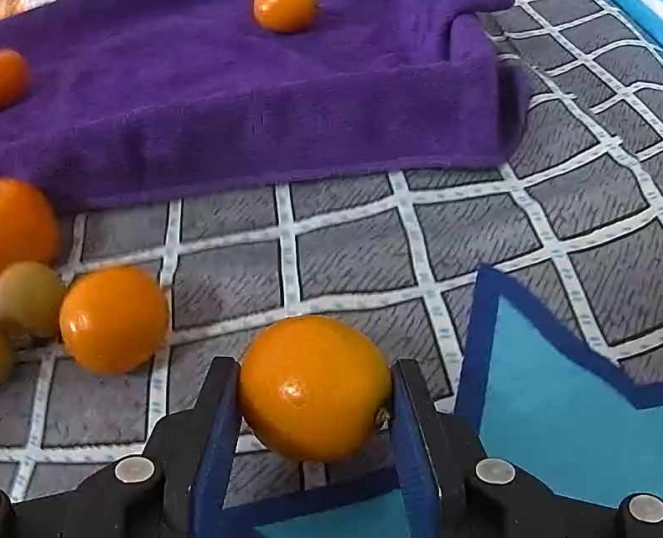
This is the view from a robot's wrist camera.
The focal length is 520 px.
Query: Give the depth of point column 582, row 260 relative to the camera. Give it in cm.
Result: 15.0
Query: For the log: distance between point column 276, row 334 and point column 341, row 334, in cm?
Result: 1.4
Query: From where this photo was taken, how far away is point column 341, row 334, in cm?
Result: 11.1
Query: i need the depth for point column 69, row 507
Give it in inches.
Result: 2.5
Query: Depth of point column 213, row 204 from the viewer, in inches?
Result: 7.5
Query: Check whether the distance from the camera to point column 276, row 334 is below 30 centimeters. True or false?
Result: true
